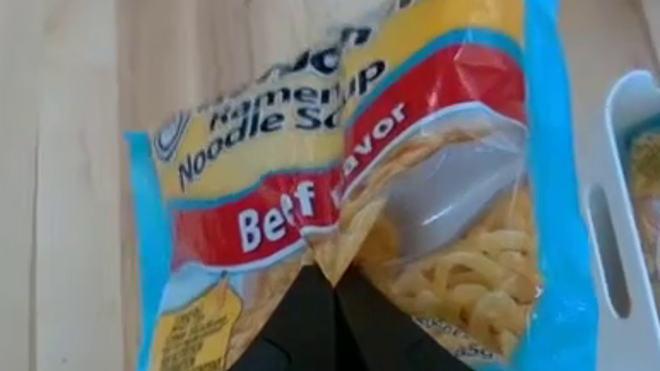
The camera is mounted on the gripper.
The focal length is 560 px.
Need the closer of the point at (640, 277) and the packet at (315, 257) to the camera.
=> The packet at (315, 257) is closer.
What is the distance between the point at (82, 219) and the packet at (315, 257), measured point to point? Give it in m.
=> About 0.215m apart.
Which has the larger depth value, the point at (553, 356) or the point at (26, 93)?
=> My answer is the point at (26, 93).
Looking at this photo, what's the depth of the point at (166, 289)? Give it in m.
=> It's roughly 0.129m from the lens.
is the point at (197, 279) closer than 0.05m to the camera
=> nope
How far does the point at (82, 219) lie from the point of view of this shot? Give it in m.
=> Depth: 0.278m.
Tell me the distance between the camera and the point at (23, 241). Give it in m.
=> Looks like 0.271m.
